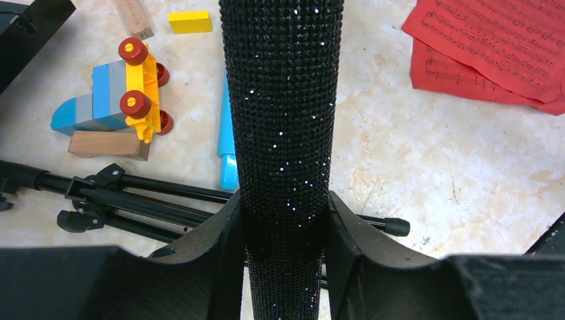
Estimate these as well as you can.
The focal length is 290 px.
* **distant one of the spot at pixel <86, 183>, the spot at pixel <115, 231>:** the spot at pixel <115, 231>
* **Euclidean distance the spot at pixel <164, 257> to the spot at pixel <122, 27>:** 41.5 centimeters
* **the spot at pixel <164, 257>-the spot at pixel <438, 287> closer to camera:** the spot at pixel <438, 287>
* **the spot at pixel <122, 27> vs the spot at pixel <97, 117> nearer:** the spot at pixel <97, 117>
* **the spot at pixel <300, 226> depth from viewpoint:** 11.2 centimeters
